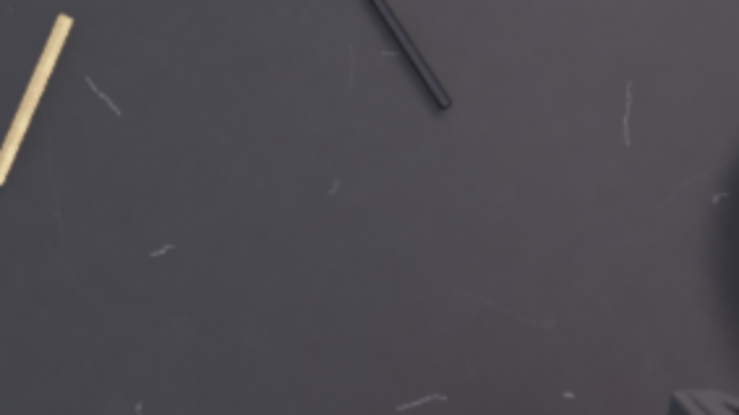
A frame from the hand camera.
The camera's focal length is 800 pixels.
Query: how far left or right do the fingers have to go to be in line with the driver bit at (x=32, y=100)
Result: 8.6 cm to the left.
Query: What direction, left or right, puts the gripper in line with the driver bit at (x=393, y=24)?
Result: Right.
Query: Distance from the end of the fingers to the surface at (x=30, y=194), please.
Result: Approximately 18.5 cm.
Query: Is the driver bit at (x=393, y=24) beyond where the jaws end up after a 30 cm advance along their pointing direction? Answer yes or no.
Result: No.
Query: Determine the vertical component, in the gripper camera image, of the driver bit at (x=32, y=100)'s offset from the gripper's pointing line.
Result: 1.4 cm up.
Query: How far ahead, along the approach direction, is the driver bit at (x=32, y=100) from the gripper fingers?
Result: Approximately 17.2 cm.
